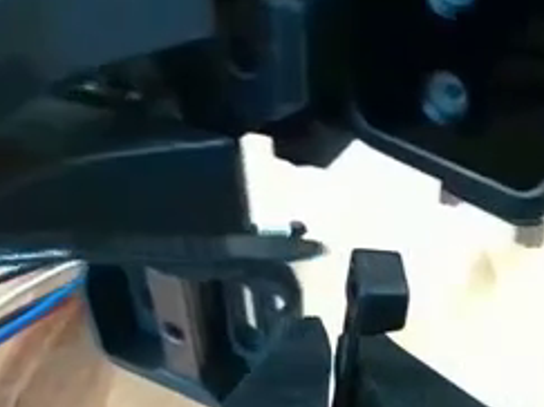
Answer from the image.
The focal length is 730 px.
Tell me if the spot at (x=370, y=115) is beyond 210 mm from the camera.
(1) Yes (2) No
2
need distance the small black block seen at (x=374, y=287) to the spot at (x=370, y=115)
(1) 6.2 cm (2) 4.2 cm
2
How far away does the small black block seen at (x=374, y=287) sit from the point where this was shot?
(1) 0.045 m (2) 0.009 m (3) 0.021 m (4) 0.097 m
4
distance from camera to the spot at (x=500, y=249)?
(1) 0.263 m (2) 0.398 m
2
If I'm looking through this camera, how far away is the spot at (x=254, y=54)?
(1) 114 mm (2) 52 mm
1
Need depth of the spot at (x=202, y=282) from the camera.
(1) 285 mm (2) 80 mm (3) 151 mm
3
